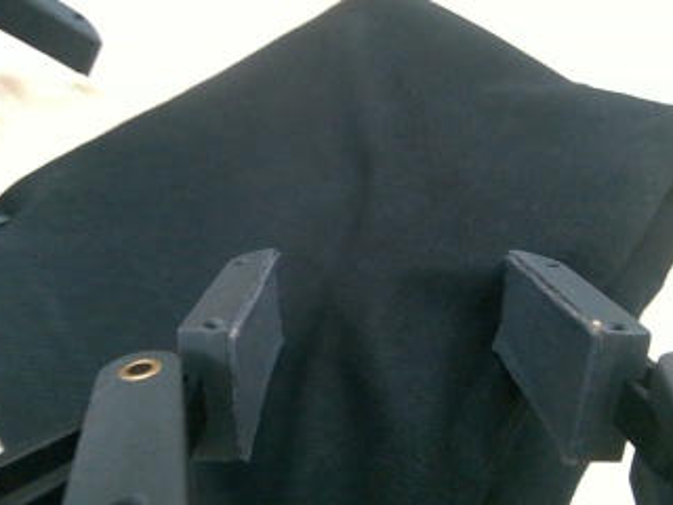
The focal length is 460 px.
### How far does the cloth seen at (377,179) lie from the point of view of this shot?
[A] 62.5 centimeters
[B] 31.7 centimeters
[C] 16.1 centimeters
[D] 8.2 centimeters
C

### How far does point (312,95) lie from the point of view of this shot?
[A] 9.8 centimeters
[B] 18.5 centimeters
B

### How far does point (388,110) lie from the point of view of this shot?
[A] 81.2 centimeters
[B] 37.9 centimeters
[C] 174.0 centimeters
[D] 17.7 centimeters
D

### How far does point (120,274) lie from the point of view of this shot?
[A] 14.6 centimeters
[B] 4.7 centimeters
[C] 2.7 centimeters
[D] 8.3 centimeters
A

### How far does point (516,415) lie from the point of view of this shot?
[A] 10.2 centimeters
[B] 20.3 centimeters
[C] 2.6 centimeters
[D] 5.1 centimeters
A

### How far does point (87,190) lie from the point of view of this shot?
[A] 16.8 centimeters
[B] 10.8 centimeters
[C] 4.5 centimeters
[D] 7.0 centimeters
A

